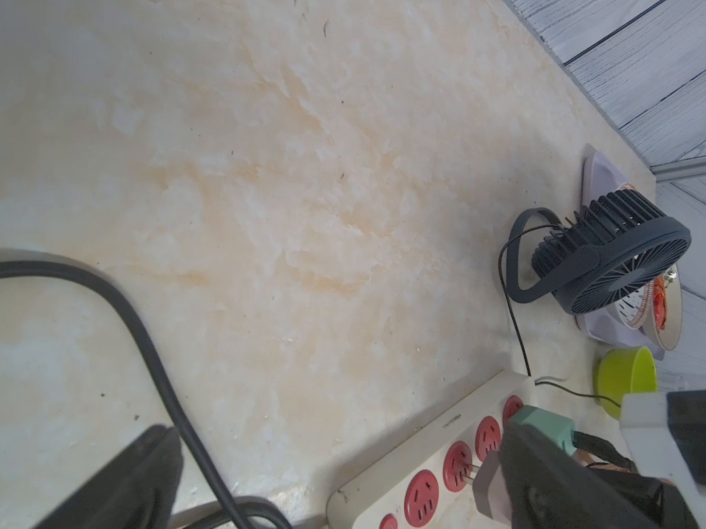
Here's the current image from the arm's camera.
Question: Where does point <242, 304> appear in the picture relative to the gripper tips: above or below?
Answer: above

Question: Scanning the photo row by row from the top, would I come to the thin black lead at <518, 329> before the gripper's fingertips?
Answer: yes

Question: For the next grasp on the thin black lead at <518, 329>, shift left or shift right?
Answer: right

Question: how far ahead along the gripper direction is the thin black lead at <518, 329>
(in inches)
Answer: 9.2 inches

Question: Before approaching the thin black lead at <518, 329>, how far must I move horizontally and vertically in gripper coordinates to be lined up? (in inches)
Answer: right by 8.3 inches, down by 6.8 inches

